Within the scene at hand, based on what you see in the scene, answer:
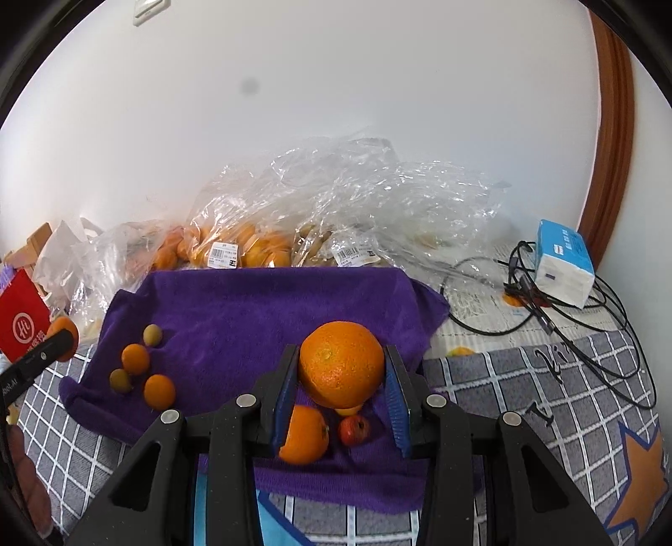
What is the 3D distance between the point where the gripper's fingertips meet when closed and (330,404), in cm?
3.2

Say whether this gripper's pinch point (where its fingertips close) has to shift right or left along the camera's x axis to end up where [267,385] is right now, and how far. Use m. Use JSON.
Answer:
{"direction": "left", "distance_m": 0.027}

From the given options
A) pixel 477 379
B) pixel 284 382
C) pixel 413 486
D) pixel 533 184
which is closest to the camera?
pixel 284 382

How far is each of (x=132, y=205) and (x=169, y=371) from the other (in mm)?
427

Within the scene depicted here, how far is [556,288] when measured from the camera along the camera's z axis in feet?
0.837

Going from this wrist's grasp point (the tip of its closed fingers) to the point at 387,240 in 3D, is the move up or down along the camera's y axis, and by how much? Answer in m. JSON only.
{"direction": "up", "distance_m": 0.089}

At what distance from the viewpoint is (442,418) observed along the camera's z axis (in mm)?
67

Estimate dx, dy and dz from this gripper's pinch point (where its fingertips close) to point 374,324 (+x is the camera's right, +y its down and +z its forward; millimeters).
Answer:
(31, 1, 117)

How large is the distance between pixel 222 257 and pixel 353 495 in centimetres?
31.1

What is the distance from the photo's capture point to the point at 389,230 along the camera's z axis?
30.6 cm

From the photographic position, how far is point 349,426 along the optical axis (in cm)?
15.7

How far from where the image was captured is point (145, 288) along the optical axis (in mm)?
266

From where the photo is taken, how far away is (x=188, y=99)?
280mm

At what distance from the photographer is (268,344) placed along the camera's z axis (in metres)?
0.237

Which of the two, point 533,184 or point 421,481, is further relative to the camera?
point 533,184

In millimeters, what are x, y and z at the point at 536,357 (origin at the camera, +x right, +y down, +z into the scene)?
(195, 72, 197)

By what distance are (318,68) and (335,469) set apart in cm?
43.8

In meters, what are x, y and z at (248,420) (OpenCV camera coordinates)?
(-0.029, 0.042, 0.069)

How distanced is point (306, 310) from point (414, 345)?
0.398ft

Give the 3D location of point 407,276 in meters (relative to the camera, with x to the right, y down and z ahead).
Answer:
(0.068, -0.009, 0.259)

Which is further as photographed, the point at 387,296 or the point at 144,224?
the point at 144,224

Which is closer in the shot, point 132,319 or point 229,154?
point 132,319

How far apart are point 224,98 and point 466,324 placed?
448 millimetres

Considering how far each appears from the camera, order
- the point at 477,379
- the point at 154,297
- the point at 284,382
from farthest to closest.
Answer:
1. the point at 154,297
2. the point at 477,379
3. the point at 284,382

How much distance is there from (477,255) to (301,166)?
10.58 inches

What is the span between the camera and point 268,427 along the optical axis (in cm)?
6.7

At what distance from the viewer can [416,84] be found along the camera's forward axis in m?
0.262
